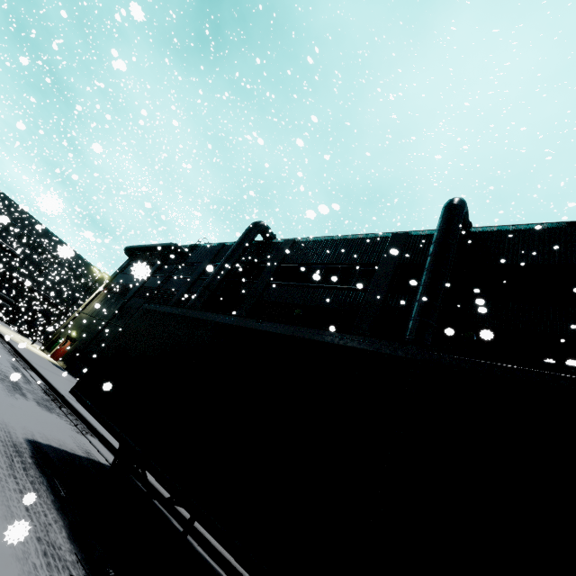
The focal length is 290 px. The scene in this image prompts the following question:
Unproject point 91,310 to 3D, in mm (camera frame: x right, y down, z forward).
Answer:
(-20719, 2418, 30344)

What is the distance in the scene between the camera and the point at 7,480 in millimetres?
4586

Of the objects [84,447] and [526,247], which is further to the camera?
[526,247]

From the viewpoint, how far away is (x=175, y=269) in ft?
91.4

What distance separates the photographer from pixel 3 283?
41.1 meters

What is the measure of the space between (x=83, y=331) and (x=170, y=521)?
89.8ft

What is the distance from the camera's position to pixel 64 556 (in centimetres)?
366

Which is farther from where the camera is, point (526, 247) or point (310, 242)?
point (310, 242)

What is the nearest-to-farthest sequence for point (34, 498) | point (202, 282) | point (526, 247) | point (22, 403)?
point (34, 498)
point (22, 403)
point (526, 247)
point (202, 282)

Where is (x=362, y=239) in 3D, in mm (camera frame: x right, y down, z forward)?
(4588, -2975, 17797)

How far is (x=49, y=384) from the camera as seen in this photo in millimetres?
13680

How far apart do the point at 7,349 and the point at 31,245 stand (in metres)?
39.6

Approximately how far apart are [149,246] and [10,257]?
3249 centimetres

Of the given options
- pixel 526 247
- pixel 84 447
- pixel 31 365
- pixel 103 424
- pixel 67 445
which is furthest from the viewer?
pixel 31 365

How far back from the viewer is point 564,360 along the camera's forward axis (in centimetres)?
920

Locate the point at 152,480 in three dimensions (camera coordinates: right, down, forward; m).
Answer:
(-3.63, 5.14, 7.71)

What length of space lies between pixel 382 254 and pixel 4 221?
1514 cm

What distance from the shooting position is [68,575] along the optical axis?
3410 millimetres

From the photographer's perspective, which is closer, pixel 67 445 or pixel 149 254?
pixel 67 445

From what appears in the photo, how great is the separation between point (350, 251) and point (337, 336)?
13.9 meters

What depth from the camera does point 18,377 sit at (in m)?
5.94

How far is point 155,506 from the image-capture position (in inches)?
267

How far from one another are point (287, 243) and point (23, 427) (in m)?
16.8
